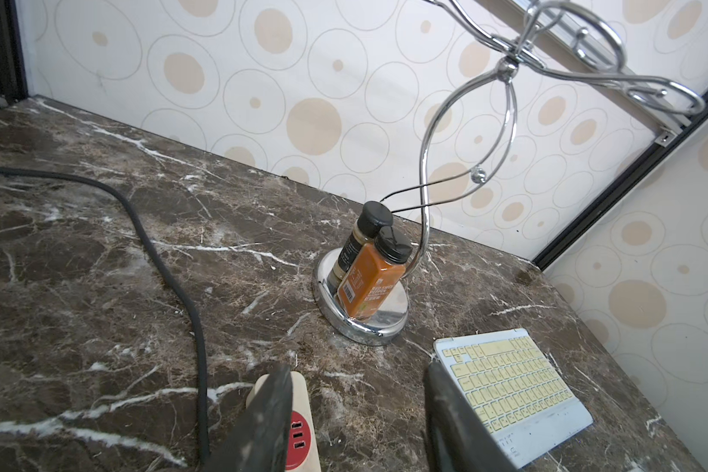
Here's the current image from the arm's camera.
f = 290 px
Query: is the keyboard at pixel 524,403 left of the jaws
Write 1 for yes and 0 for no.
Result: 0
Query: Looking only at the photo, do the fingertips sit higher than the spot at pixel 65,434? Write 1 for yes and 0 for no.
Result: 1
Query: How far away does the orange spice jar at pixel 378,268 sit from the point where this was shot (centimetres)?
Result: 30.8
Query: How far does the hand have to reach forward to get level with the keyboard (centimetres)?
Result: 18.4
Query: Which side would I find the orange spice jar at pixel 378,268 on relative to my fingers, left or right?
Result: right
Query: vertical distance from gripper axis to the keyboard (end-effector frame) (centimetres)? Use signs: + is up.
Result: -31.0
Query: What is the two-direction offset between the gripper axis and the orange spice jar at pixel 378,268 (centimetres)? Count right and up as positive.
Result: [2.4, -9.8]
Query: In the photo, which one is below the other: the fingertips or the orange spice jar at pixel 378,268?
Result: the fingertips
